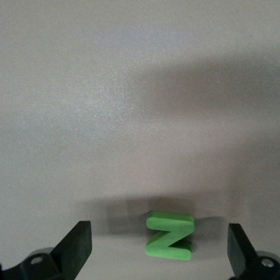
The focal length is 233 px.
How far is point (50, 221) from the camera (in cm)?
16.2
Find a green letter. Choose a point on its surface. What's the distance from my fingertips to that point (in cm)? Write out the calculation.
Where the fingertips would meet: pixel (159, 234), depth ≈ 16.4 cm
Green letter: pixel (171, 235), depth ≈ 14.9 cm
Forward = object depth - fingertip depth = 14.9 - 16.4 = -1.5 cm
Right of the fingertips ≈ 0.8 cm
Down from the fingertips ≈ -0.5 cm
Total distance = sqrt(forward^2 + right^2 + down^2) = sqrt((-1.5)^2 + 0.8^2 + (-0.5)^2) = 1.8 cm
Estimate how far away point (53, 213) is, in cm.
16.1
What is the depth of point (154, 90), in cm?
13.9
